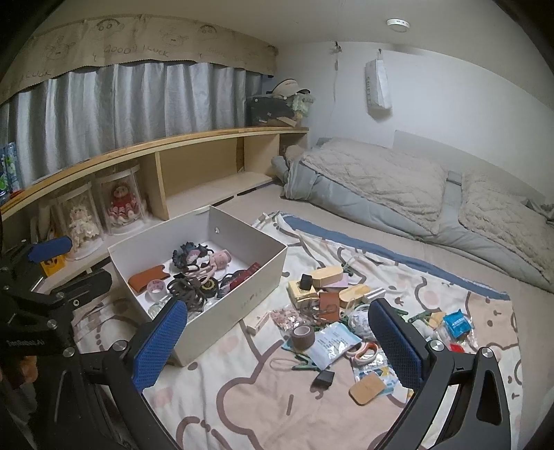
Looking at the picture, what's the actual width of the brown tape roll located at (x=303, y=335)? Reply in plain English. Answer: The span of the brown tape roll located at (x=303, y=335) from edge to edge is 1.6 in.
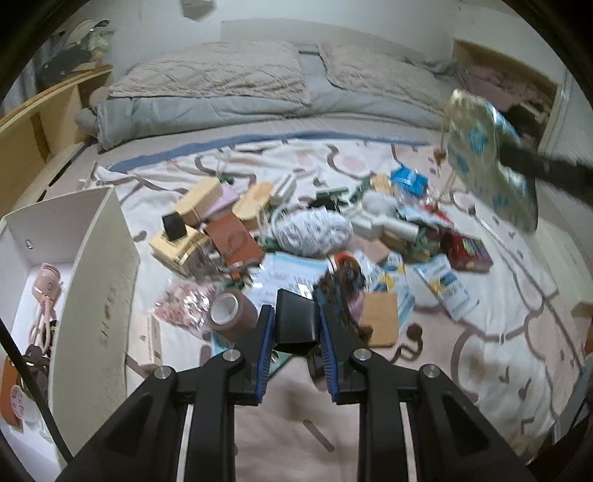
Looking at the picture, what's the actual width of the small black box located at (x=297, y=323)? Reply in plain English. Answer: The span of the small black box located at (x=297, y=323) from edge to edge is 0.8 in.
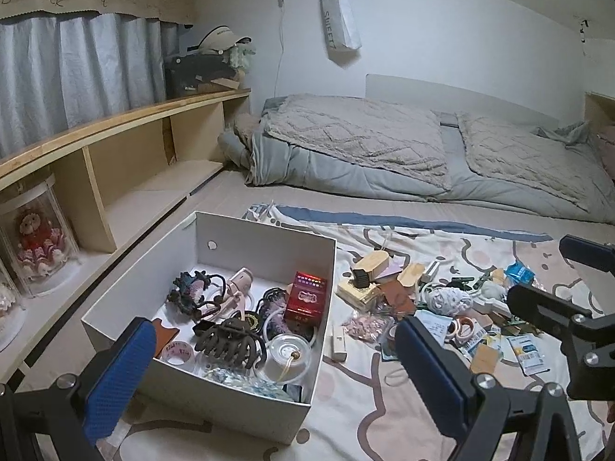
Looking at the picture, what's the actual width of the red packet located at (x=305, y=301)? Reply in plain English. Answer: The span of the red packet located at (x=305, y=301) from edge to edge is 2.3 in.
